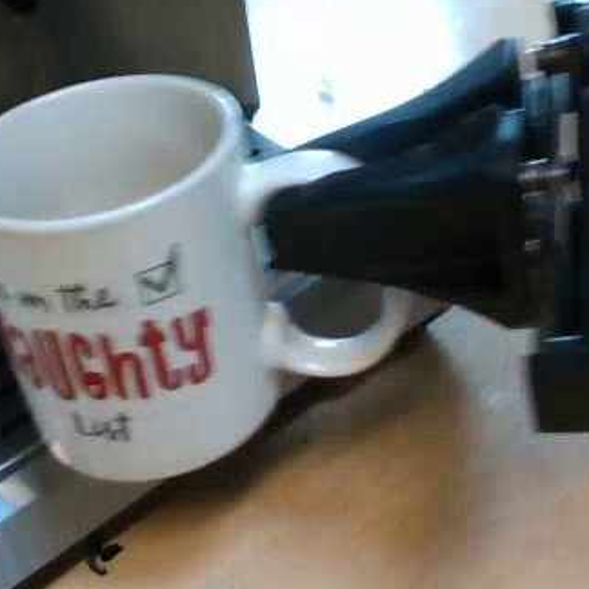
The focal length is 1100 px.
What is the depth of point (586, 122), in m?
0.254
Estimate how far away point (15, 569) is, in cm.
35.4
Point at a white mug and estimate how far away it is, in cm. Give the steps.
Location: (131, 386)
Edge pixels: (108, 80), (252, 432)
Size in the image = √((252 - 108)² + (432 - 80)²) = 380 px
Real size ≈ 11.3 cm
Depth = focal length × real size / size in the image = 1100 × 11.3 / 380 = 32.7 cm
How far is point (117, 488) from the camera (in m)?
0.373
